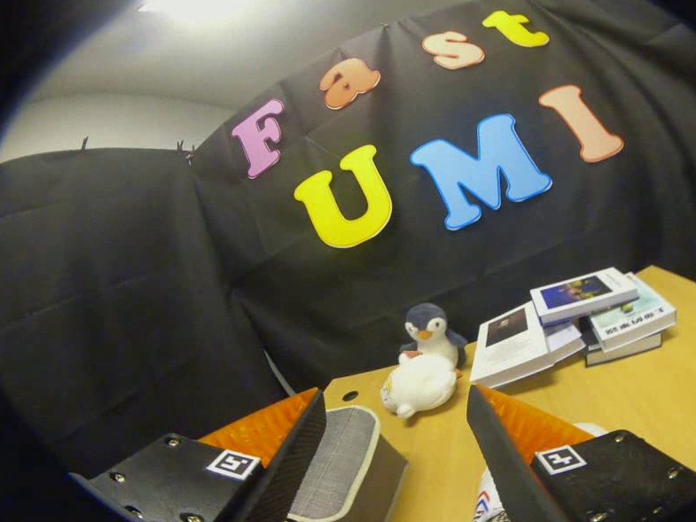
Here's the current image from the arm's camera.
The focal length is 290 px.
[request] What's the distance from my viewpoint to the point at x=462, y=435?
[reply] Maybe 41.4 cm.
[request] Can you tell how far the point at x=320, y=273 is from the camera?
[reply] The depth is 103.4 cm.
[request] Distance from camera to the point at x=203, y=179 minus distance to the point at x=193, y=368: what is it?
[reply] 32.8 cm more distance.
[request] whats closer to the camera the point at x=278, y=223 or the point at x=627, y=237
[reply] That's the point at x=627, y=237.
[request] how far away is the point at x=379, y=163 from the camera in this shot
[reply] That's 88.7 cm.
[request] Compute the norm of the vector from the point at x=278, y=223 to the point at x=203, y=179.
[reply] About 52.2 cm apart.
